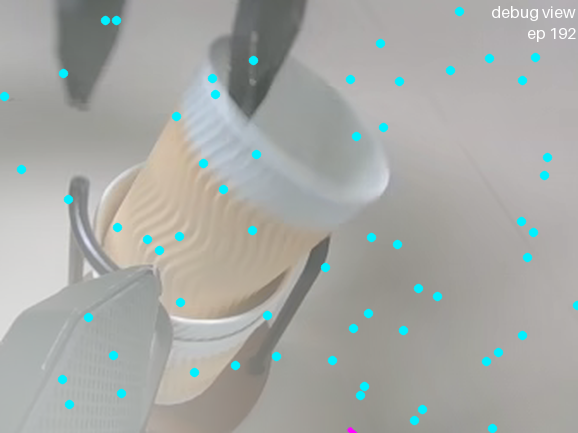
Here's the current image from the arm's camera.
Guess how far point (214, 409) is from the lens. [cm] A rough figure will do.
32
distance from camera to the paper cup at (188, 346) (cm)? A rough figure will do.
25
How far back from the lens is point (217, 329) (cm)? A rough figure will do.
24
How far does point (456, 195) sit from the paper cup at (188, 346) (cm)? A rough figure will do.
27
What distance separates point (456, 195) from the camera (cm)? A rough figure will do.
46
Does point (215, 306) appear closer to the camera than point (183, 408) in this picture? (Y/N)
Y
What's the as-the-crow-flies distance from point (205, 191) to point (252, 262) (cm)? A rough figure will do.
3
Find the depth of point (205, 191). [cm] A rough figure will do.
21
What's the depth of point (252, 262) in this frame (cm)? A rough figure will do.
23
